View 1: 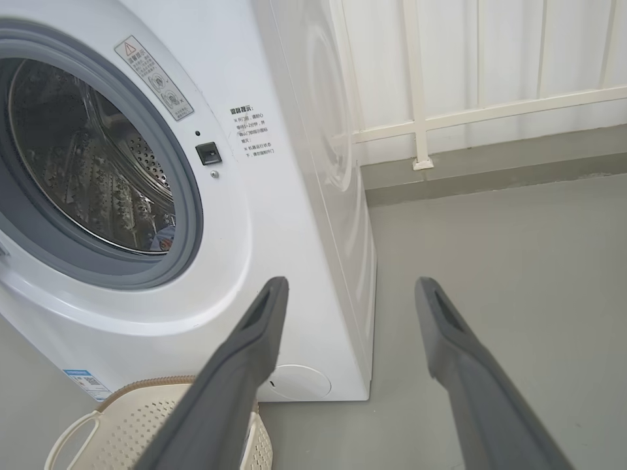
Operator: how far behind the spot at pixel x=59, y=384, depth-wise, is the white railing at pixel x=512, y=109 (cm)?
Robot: 13.4
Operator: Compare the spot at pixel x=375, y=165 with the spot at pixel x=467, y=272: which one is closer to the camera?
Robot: spot at pixel x=467, y=272
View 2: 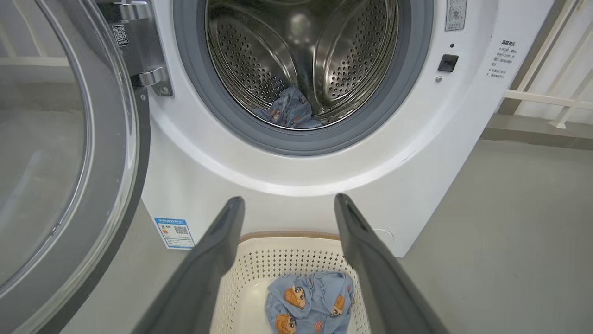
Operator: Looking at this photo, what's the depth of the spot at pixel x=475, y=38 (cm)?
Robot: 27.9
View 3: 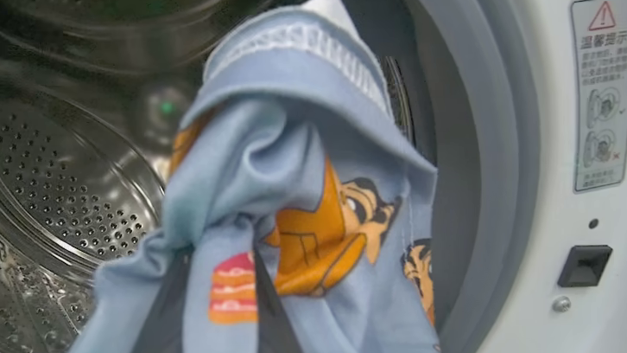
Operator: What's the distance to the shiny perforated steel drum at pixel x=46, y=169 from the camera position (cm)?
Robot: 42.6
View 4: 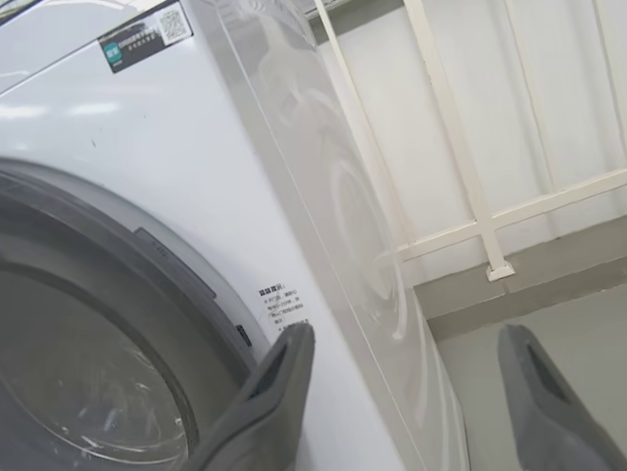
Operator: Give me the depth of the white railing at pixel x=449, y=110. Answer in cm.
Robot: 101.3
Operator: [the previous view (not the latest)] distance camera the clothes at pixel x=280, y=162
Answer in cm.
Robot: 8.6
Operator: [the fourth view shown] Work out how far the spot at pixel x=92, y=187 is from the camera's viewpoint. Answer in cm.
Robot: 36.8
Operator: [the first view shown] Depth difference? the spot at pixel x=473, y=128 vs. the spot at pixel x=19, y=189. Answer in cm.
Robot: 59.1
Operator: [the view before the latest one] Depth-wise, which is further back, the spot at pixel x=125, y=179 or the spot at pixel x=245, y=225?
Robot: spot at pixel x=125, y=179
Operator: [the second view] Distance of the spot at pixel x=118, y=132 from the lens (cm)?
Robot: 23.2
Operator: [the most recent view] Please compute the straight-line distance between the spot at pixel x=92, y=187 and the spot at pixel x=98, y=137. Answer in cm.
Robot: 3.6
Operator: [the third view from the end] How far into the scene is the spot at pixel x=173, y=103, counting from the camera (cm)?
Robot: 32.7
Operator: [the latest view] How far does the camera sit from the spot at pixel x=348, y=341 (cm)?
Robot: 36.7
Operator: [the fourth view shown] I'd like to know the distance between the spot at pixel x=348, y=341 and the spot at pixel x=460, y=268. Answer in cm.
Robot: 91.7
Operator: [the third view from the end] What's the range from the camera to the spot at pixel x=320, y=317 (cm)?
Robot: 41.5
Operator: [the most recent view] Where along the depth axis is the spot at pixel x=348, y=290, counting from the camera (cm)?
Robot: 41.0
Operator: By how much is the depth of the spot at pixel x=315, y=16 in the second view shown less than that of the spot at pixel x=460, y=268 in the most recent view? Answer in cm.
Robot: 67.9
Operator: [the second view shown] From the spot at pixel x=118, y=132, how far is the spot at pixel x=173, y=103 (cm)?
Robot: 11.0
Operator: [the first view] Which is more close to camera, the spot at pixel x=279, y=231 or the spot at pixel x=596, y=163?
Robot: spot at pixel x=279, y=231
